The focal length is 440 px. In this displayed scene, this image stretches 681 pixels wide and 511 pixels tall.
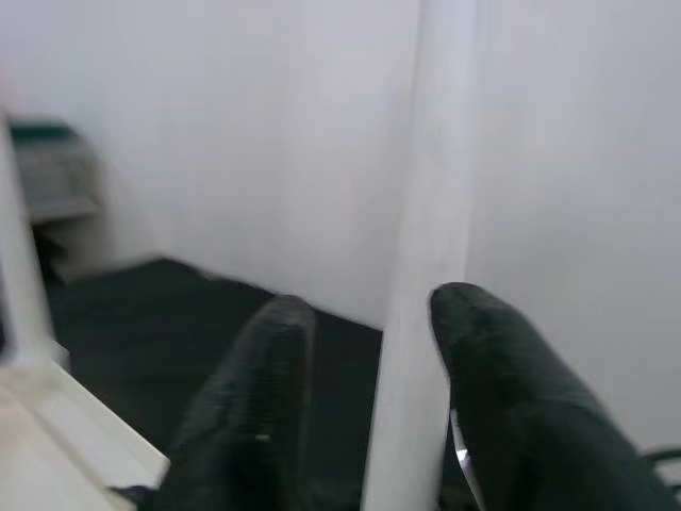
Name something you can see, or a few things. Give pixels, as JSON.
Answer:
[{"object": "white leg", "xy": [425, 277]}]

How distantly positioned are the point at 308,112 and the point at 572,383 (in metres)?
0.810

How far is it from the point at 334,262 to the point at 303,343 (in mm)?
751

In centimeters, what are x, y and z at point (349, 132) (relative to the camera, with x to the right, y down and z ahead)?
(1.5, -22.2, 78.2)

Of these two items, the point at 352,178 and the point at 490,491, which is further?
the point at 352,178

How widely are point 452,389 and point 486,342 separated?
0.018 m

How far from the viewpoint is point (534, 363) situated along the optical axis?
0.066m

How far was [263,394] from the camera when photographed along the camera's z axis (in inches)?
2.58

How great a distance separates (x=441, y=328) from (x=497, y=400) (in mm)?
22

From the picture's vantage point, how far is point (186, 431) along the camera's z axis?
0.061 meters

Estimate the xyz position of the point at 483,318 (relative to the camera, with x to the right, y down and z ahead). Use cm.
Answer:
(2.6, 1.1, 7.8)

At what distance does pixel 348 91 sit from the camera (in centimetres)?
77.5

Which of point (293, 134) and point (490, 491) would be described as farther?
point (293, 134)

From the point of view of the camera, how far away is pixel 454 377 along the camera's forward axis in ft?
0.261

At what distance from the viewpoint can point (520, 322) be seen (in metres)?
0.076

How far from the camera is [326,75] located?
2.591 ft

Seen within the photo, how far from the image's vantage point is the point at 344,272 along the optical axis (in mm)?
823
